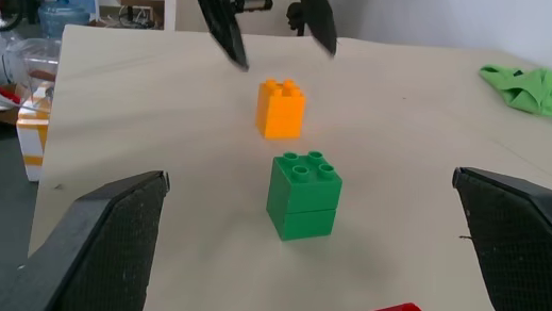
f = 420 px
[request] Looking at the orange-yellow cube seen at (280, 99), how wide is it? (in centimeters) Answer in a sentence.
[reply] The orange-yellow cube seen at (280, 99) has a width of 3.8 cm.
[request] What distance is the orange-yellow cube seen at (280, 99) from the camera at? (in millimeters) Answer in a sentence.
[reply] The range from the camera to the orange-yellow cube seen at (280, 99) is 337 mm.
